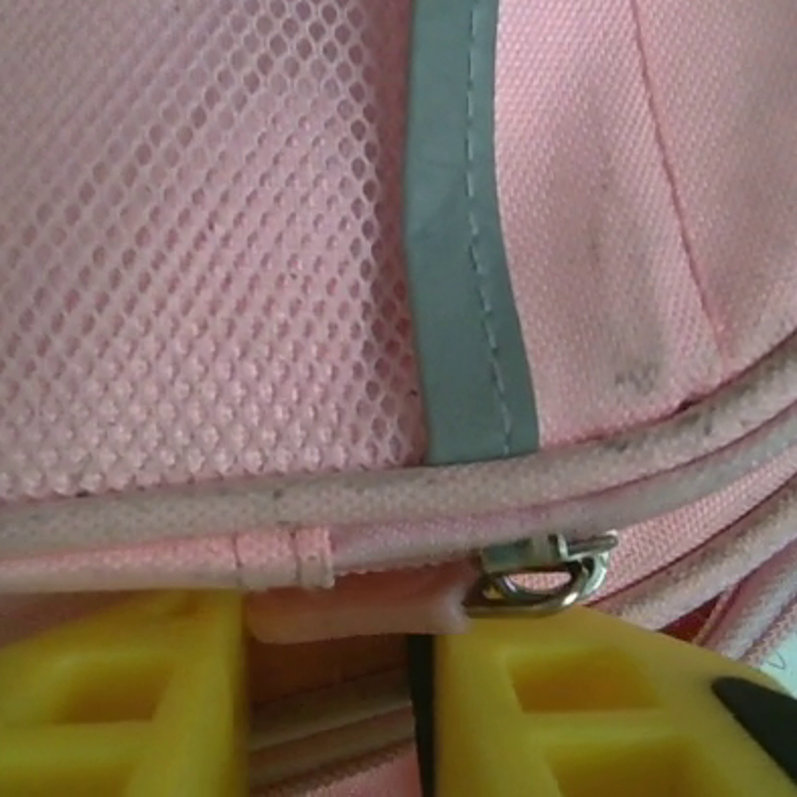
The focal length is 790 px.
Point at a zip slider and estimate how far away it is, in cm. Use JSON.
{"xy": [510, 564], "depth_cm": 6.8}
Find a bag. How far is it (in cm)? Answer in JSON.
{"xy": [351, 209], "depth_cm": 7.3}
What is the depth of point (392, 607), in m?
0.071
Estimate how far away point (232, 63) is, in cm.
7.6
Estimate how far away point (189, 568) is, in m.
0.064
